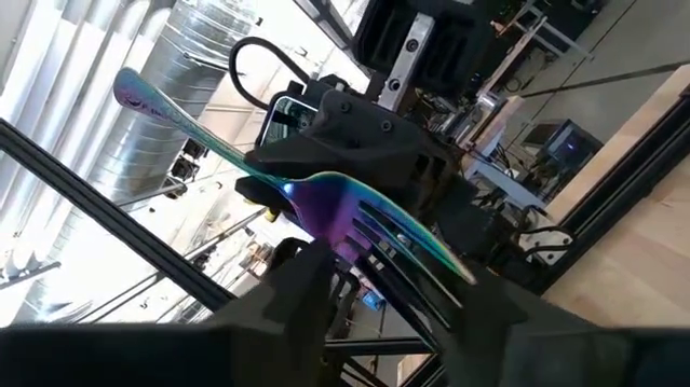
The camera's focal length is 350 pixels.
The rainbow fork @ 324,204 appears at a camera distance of 121mm.
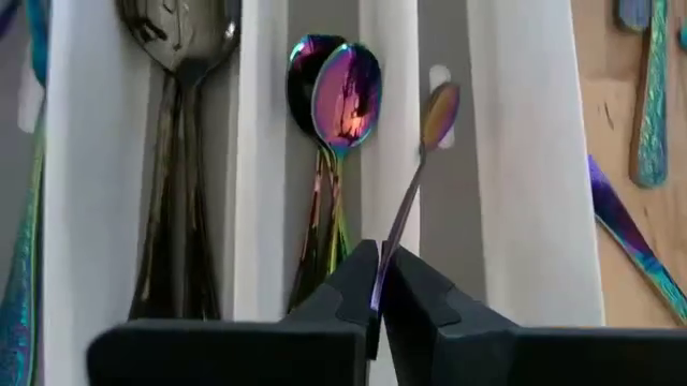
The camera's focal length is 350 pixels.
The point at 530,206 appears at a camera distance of 160mm.
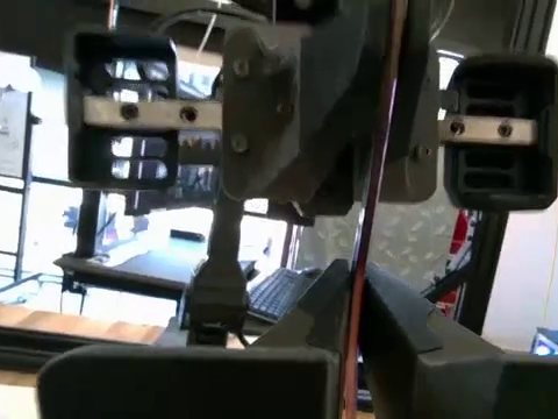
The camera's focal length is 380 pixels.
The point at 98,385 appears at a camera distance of 37mm.
